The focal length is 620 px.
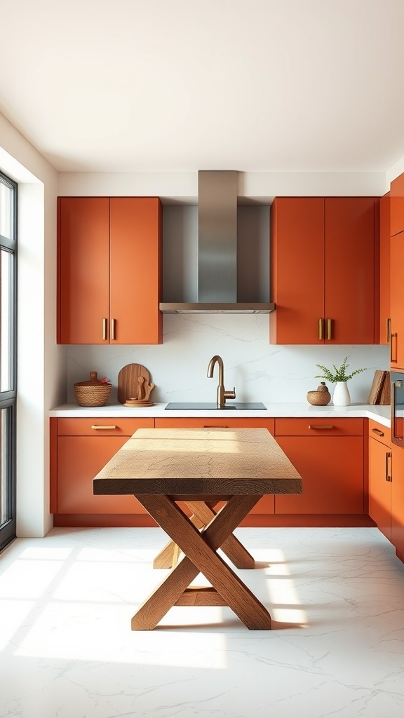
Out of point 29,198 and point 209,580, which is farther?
point 29,198

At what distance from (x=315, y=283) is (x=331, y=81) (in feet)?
5.92

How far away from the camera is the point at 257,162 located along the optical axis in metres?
4.38

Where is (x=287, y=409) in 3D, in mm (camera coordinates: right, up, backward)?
(618, -364, -4473)

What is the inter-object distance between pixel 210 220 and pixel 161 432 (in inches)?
70.0

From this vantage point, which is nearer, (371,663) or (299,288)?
(371,663)

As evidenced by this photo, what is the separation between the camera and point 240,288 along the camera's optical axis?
5004 millimetres

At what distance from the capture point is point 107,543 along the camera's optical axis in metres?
4.12

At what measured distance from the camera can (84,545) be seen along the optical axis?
13.4 feet

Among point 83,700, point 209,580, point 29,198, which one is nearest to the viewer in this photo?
point 83,700

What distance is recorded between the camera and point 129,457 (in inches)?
114

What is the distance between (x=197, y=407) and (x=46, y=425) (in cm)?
110

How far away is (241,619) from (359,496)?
5.96 feet

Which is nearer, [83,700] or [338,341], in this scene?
[83,700]

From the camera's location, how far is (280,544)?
4.09m

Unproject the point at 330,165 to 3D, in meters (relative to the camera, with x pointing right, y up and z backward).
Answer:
(0.92, 1.40, -4.44)

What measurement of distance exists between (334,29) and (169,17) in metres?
0.67

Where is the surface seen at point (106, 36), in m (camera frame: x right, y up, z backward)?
(-0.40, 1.35, -2.58)

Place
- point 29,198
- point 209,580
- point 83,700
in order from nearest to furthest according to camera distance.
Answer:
point 83,700
point 209,580
point 29,198

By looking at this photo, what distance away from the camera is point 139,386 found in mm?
4922

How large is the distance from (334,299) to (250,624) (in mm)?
2545

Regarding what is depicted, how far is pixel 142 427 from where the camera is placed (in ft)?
14.5

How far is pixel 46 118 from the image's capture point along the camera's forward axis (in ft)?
11.6
